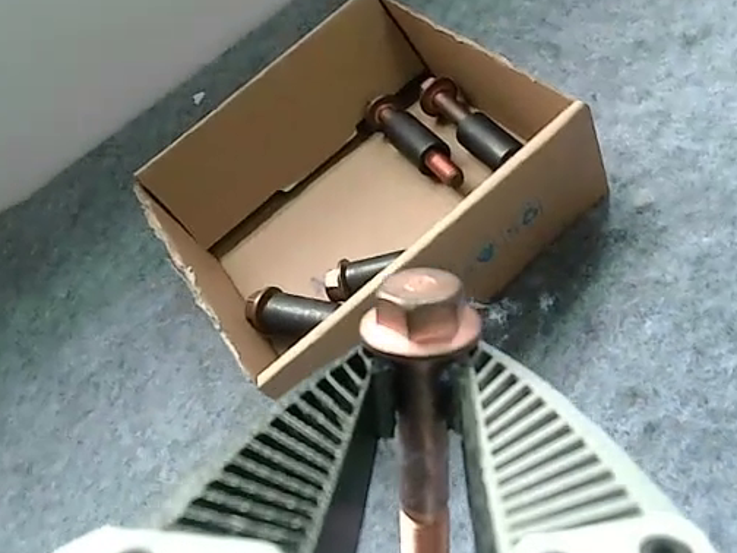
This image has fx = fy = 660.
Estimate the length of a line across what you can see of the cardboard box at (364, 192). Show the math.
True span ≈ 15.5 cm
Opposite edges: (211, 317), (517, 70)
Span in the image = √((517 - 211)² + (317 - 70)²) = 393 px
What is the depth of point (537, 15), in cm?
35.9
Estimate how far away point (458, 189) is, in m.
0.303
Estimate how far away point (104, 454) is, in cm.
28.7
